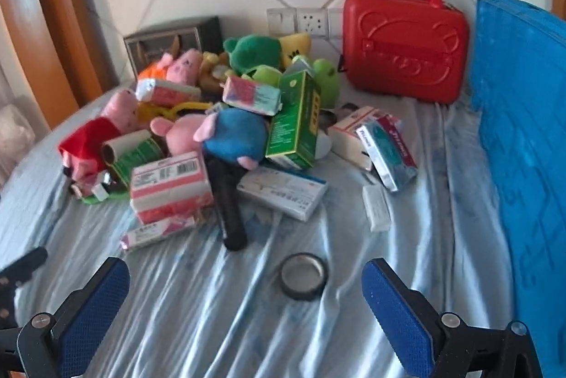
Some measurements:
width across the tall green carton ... 7 cm.
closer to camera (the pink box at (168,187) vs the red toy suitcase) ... The pink box.
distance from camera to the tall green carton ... 39 cm.
